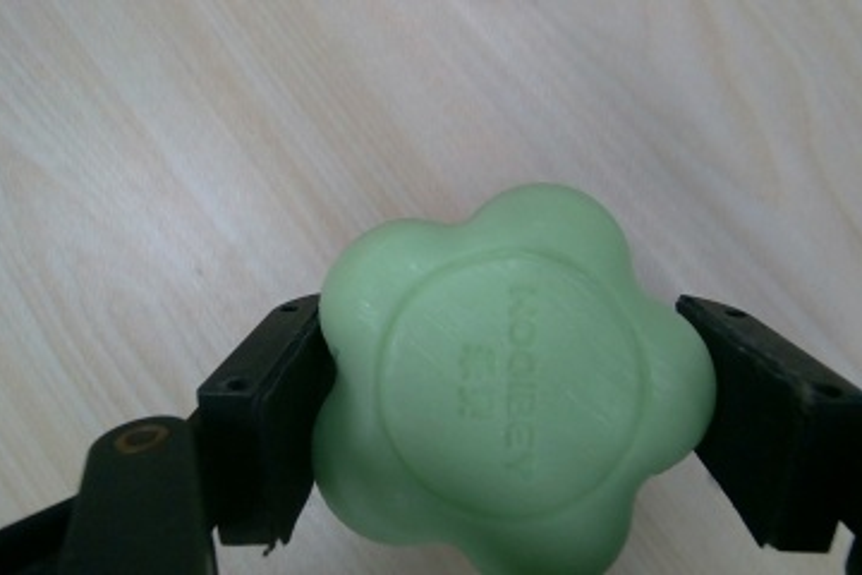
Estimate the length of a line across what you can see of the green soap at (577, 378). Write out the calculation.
Actual span ≈ 5.6 cm
Endpoints: (338, 378), (712, 378)
Apparent span = 712 − 338 = 374 px
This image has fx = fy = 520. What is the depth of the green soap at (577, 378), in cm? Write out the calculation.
Distance = focal length × actual span ÷ apparent span = 520 × 5.6 ÷ 374 = 7.8 cm
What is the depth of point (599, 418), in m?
0.07
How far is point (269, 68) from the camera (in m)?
0.15
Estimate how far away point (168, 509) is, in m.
0.05
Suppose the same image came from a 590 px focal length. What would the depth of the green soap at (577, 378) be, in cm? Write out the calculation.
Distance = focal length × actual span ÷ apparent span = 590 × 5.6 ÷ 374 = 8.8 cm
